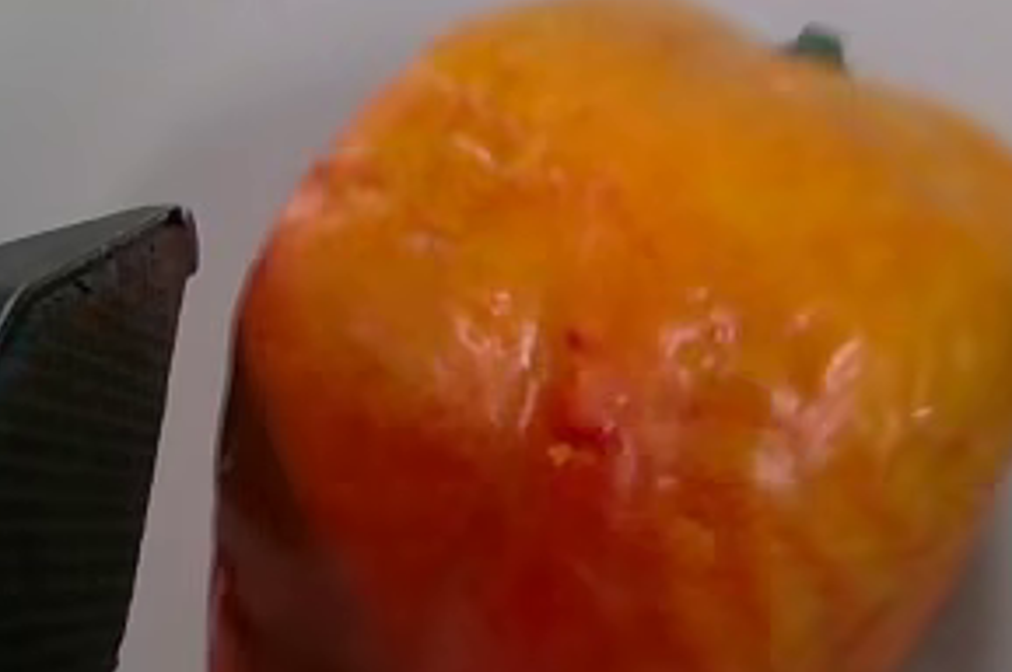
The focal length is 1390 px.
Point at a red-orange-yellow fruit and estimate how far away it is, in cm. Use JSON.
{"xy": [635, 484], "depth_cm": 7.7}
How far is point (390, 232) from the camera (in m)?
0.089
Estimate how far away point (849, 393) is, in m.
0.081
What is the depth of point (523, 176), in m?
0.091
